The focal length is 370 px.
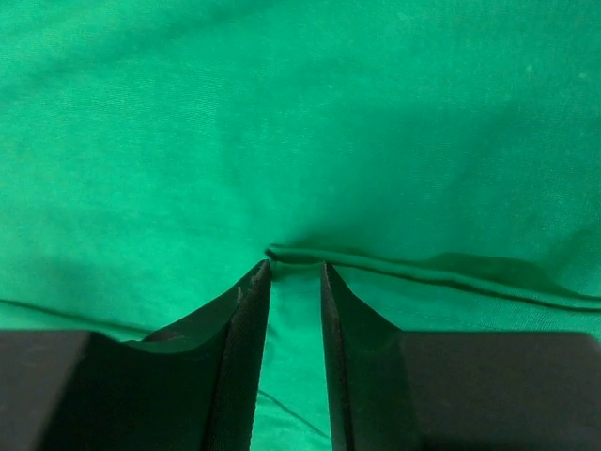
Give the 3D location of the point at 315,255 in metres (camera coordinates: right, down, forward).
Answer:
(0.003, 0.013, 0.154)

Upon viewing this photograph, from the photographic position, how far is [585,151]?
0.113 meters

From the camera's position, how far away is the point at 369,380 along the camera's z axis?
49 mm

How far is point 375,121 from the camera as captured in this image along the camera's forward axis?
0.126 meters

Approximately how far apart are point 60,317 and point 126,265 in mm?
78

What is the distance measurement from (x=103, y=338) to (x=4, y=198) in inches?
8.12

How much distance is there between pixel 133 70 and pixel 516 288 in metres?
0.168

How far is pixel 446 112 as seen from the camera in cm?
11.9

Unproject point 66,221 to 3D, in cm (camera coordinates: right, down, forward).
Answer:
(-12.2, -0.1, 18.4)

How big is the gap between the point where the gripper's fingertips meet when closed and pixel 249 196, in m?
0.035

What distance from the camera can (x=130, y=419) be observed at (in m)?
0.043

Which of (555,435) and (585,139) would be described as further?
(585,139)

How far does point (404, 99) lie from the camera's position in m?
0.120

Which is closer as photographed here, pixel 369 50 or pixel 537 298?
pixel 369 50

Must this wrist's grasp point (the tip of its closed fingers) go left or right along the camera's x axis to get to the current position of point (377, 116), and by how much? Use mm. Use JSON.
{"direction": "right", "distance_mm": 29}

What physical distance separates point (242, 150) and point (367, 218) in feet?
0.180

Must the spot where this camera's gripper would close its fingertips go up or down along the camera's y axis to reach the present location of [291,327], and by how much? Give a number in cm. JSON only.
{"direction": "down", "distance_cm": 3.1}

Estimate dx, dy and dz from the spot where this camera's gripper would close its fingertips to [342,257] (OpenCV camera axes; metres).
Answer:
(0.020, -0.005, 0.002)

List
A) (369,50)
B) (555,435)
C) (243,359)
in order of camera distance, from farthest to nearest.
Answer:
1. (369,50)
2. (243,359)
3. (555,435)

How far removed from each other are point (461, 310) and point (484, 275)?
19mm

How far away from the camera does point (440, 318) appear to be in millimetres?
153

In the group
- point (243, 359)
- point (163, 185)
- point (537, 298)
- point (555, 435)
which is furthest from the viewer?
point (163, 185)

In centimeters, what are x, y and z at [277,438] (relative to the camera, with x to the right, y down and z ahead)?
(-1.8, 12.4, 21.1)

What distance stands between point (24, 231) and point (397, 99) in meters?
0.202

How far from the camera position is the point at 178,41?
0.131 metres

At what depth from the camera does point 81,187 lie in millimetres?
173

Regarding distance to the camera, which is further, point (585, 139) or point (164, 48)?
point (164, 48)
